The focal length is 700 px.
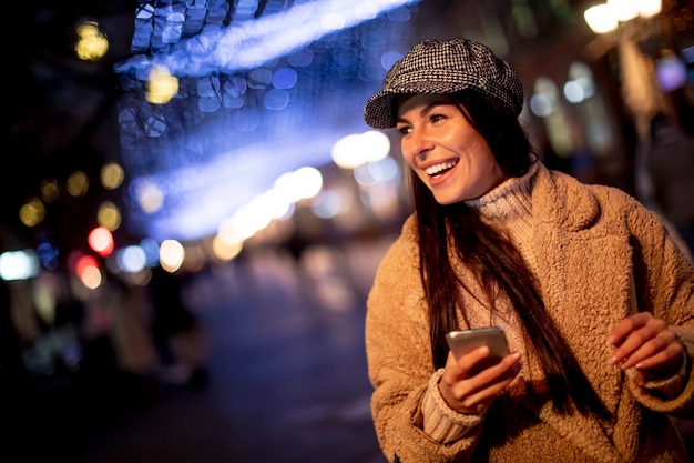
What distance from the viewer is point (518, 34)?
95.7ft

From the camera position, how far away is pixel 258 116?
711 inches

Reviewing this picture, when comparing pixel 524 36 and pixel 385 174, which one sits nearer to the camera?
pixel 524 36

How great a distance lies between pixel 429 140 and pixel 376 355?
29.9 inches

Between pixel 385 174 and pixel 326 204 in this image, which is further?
pixel 326 204

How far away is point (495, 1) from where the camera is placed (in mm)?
30281

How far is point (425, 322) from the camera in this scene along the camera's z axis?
234cm

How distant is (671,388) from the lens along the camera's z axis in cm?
211

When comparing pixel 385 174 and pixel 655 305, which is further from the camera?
pixel 385 174

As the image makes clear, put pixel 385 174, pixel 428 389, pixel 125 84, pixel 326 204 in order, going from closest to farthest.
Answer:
1. pixel 428 389
2. pixel 125 84
3. pixel 385 174
4. pixel 326 204

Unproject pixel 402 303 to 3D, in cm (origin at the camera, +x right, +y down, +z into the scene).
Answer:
(19, 25, 241)

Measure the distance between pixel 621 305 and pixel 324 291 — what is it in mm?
16888

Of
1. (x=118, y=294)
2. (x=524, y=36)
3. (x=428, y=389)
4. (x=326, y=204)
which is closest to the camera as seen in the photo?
(x=428, y=389)

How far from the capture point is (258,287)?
29.2 metres

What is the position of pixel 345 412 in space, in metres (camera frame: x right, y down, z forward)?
(-0.02, 1.92, 7.45)

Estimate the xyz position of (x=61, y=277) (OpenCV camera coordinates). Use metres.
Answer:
(-7.47, 1.19, 18.38)

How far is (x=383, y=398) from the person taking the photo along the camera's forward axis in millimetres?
2328

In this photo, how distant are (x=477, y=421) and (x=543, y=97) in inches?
1131

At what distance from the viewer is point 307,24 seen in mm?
9836

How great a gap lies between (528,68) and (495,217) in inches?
1109

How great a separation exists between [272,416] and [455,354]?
21.6 feet

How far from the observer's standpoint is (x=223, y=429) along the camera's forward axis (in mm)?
8172

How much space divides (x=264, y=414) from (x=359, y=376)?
4.09 feet
